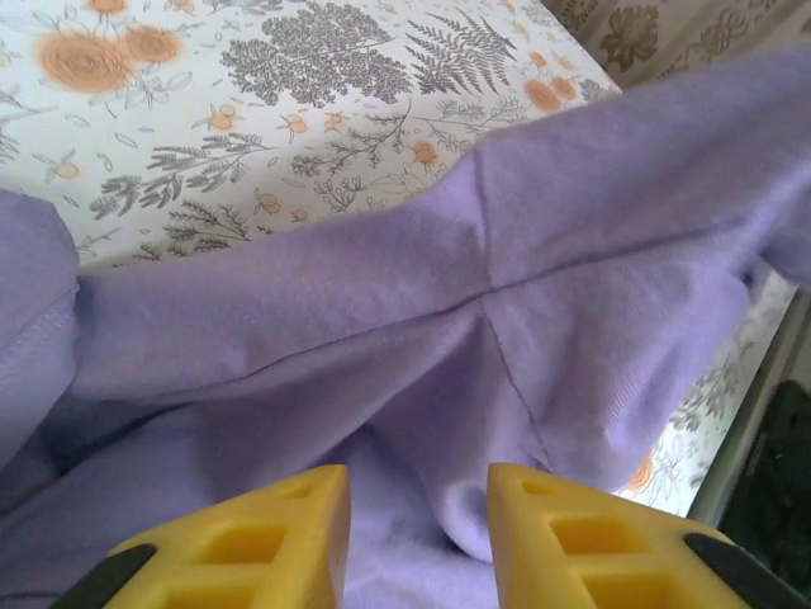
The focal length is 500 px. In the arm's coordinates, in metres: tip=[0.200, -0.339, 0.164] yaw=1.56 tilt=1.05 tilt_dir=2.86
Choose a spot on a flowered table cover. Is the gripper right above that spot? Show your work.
Flowered table cover: pixel (184, 127)
Where the gripper would land: (273, 549)
Error right in the picture ≈ -0.082 m
Error up in the picture ≈ 0.218 m
Picture right, in the arm's axes = (cos(yaw), sin(yaw)) = (cos(1.56), sin(1.56)) = (0.011, 1.000)
Picture up, in the arm's axes = (-sin(yaw), cos(yaw)) = (-1.000, 0.011)
Move = error right × picture right + error up × picture up = -0.082 × (0.011, 1.000) + 0.218 × (-1.000, 0.011) = (-0.219, -0.080) m
Target = tip + move = (0.200, -0.339) + (-0.219, -0.080) = (-0.019, -0.419) m
Distance to move = √((-0.219)² + (-0.080)²) = 0.233 m
Lined up (within 0.02 m)? 0.233 ≥ 0.02, so no
